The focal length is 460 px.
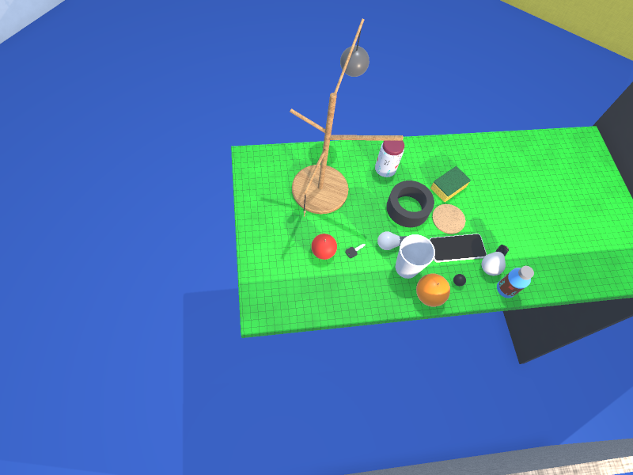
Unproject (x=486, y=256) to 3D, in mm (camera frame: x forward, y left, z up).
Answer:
(1140, -420, -48)

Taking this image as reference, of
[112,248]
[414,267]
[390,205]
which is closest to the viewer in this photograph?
[414,267]

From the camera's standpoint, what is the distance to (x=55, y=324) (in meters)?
1.90

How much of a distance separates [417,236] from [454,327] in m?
1.08

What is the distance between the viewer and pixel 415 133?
2.49 m

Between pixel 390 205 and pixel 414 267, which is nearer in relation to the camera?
pixel 414 267

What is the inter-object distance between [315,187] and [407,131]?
142.9 centimetres

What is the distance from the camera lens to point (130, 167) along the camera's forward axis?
2.27 m

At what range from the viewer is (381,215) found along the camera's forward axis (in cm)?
121.7

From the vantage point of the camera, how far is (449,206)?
124.0 cm

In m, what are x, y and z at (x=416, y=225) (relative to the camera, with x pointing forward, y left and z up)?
(1.200, -0.261, 0.032)

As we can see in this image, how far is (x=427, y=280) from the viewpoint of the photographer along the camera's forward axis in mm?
1070

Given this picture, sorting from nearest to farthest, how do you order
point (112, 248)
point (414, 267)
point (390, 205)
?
point (414, 267) → point (390, 205) → point (112, 248)

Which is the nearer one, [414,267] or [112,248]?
[414,267]

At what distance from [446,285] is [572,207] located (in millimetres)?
492

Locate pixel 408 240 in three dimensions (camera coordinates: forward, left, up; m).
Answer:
(1.090, -0.218, -0.007)

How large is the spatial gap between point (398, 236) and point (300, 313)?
0.31m

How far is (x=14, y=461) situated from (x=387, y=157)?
5.590 ft

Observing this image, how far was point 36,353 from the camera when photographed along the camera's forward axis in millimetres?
1845

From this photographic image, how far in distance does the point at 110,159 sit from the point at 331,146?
1446mm

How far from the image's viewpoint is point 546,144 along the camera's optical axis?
1367 mm

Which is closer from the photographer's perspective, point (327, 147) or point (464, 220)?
point (327, 147)

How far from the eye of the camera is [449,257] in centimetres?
116.6
